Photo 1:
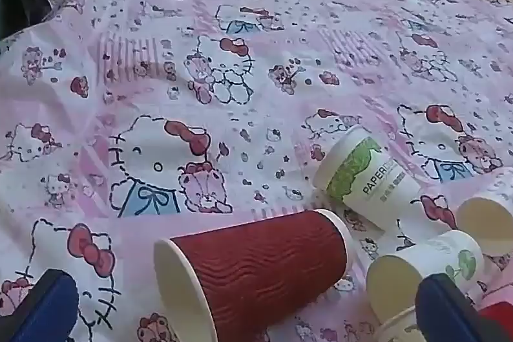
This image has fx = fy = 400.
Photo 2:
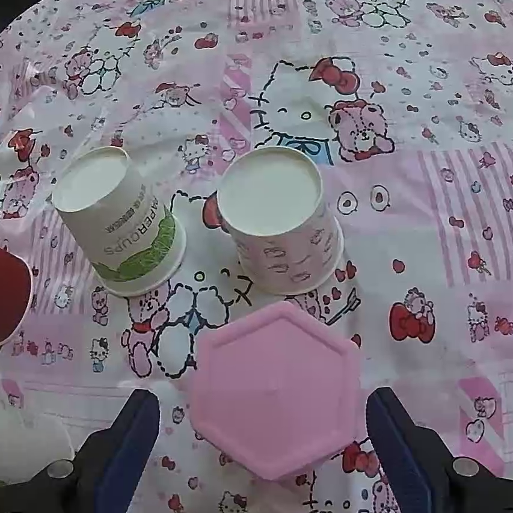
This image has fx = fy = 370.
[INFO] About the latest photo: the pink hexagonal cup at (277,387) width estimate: 4.9 centimetres
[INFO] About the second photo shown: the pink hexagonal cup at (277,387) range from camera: 9.6 centimetres
